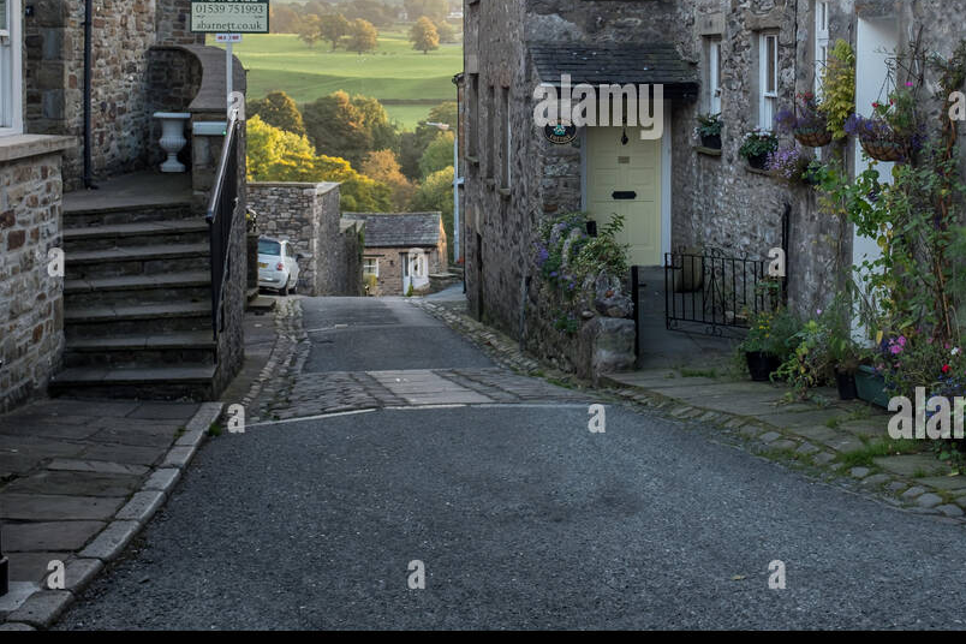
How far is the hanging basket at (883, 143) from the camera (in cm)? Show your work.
Endpoints: (858, 139), (909, 140)
Actual span ≈ 34.8 cm
Apparent span = √((909 - 858)² + (140 - 139)²) = 51 px
Focal length ≈ 1310 px
Distance from the camera = focal length · actual span / apparent span = 1310 · 34.8 / 51 = 893.9 cm
